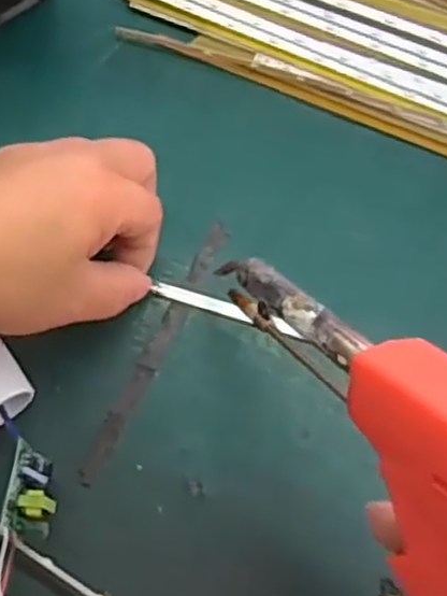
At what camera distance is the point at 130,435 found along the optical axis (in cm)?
34.5

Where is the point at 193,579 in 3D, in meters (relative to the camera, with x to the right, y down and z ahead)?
(-0.014, 0.115, 0.334)

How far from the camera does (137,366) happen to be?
355 millimetres

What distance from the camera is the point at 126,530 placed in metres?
0.334

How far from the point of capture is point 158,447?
34.5cm

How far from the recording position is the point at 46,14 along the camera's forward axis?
1.330ft

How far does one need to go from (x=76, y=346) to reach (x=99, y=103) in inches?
5.38

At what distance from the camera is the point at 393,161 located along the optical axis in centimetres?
39.5

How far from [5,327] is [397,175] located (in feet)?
0.695

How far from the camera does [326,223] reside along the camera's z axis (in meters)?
0.386

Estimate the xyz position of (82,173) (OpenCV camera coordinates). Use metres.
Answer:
(-0.056, -0.049, 0.299)

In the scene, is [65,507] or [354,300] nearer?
[65,507]

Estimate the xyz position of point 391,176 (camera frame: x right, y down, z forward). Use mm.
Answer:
(82, -61, 393)

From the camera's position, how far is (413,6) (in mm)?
407

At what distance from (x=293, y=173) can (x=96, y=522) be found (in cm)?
18.9

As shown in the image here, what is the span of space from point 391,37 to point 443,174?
0.079 metres

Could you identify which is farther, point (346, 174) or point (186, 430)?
point (346, 174)

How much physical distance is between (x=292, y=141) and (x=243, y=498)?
0.174 metres

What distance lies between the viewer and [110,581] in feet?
1.076

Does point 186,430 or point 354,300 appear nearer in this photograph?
point 186,430

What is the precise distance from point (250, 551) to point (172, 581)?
0.114 feet
